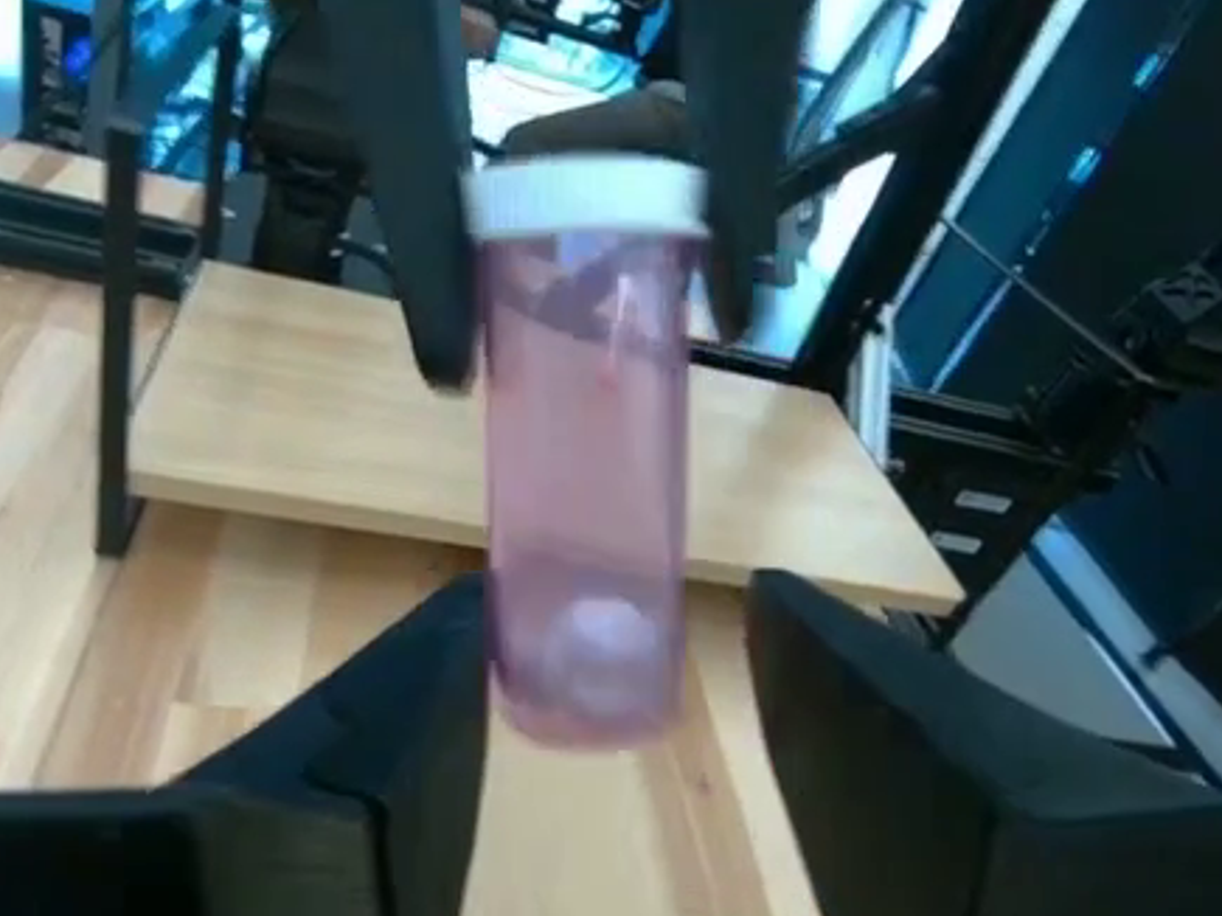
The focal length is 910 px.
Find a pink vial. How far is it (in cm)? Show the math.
Location: (588, 220)
Endpoints: (582, 155), (613, 747)
Span in pixels = sqrt((613 - 582)^2 + (747 - 155)^2) = 593 px
Physical span ≈ 6.5 cm
Depth = focal length * physical span / span in pixels = 910 * 6.5 / 593 = 10.0 cm
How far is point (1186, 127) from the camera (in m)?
2.282
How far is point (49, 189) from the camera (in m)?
0.579
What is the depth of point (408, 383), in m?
0.460
